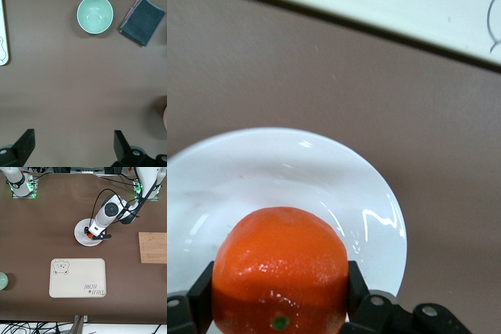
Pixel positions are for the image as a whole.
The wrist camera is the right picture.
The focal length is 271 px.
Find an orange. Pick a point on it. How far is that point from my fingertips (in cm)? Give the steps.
Where the fingertips would meet: at (283, 272), depth ~ 16.4 cm
Orange: at (279, 271), depth ~ 12.2 cm
Ahead = object depth - fingertip depth = 12.2 - 16.4 = -4.2 cm
Right of the fingertips ~ 0.1 cm
Down from the fingertips ~ -1.6 cm
Distance = sqrt(ahead**2 + right**2 + down**2) = sqrt((-4.2)**2 + 0.1**2 + (-1.6)**2) = 4.5 cm
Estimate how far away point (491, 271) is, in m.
0.298
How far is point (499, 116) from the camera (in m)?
0.253
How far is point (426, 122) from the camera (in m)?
0.238
